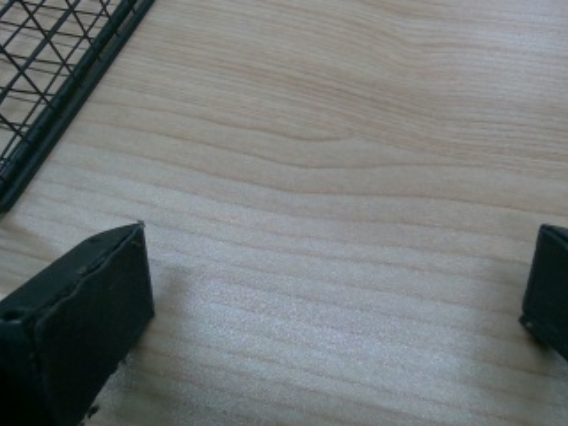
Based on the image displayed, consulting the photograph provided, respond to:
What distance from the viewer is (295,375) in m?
0.089

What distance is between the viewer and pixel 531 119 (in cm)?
11.8

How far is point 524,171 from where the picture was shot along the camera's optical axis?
11.0 centimetres

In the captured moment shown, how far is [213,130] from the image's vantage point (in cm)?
12.2

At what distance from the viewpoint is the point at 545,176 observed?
10.9cm

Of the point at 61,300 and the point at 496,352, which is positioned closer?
the point at 61,300

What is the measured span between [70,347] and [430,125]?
4.30 inches

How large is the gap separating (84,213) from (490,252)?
0.112 metres

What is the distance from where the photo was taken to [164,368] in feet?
0.298

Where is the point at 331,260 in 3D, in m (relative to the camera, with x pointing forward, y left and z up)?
(0.101, -0.012, -0.012)

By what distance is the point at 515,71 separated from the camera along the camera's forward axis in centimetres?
12.7

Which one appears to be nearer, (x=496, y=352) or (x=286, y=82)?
(x=496, y=352)

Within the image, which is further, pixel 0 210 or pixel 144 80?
pixel 144 80

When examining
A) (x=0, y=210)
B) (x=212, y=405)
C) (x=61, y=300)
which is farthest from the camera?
(x=0, y=210)

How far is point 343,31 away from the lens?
140 millimetres

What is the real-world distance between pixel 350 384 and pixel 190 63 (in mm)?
114

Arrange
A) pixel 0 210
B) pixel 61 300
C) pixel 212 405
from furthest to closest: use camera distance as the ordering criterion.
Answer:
pixel 0 210, pixel 212 405, pixel 61 300

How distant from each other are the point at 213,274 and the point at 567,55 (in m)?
0.141

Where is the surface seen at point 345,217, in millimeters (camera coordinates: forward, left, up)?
(106, -17, -1)

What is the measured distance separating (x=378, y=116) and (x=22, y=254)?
0.110 meters

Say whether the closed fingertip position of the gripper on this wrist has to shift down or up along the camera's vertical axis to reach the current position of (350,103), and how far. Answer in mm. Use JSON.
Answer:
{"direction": "up", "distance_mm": 42}

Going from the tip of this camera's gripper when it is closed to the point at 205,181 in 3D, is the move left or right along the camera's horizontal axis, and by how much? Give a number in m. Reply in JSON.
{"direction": "left", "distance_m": 0.037}

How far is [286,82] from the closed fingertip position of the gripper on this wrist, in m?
0.055

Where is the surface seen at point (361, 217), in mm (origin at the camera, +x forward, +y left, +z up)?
(106, -21, -1)

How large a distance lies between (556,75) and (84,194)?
15.6 cm

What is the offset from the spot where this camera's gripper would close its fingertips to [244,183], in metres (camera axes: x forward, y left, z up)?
(0.001, 0.026, 0.015)

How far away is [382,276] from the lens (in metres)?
0.098
